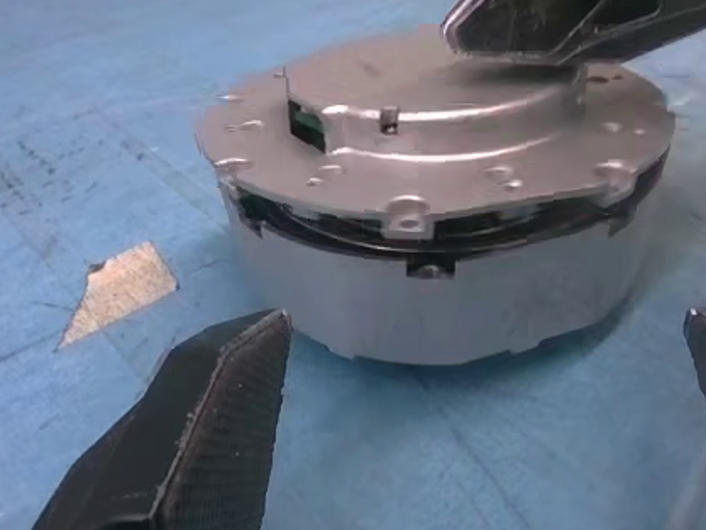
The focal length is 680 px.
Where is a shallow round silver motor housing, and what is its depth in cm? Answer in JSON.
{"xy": [439, 209], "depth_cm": 10.3}
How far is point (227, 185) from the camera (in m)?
0.121
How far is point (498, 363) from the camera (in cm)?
13.8
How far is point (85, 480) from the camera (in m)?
0.062
